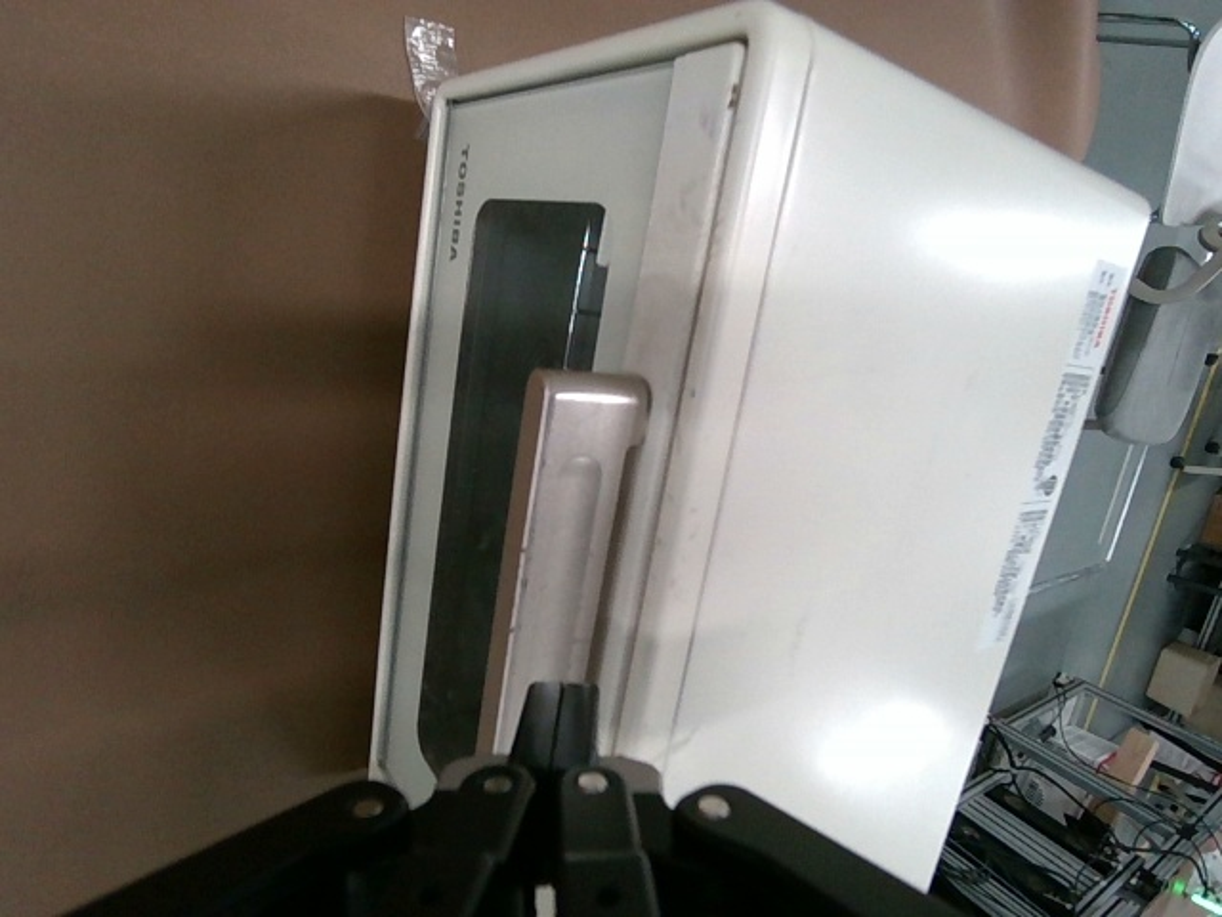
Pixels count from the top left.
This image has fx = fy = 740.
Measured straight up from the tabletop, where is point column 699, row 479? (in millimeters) It's 210 mm up.
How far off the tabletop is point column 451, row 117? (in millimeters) Its height is 35 mm.
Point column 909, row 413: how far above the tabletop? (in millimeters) It's 211 mm up.
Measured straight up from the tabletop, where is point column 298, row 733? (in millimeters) Its height is 0 mm.
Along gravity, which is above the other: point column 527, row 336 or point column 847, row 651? It's point column 847, row 651.
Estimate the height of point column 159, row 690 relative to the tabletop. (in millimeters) Its height is 0 mm.
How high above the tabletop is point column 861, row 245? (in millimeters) It's 211 mm up.
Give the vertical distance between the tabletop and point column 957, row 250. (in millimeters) Its height is 211 mm.
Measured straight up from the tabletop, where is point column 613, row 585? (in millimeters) Its height is 195 mm.
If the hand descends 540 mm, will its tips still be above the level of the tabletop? No.
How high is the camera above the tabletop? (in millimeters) It's 326 mm up.
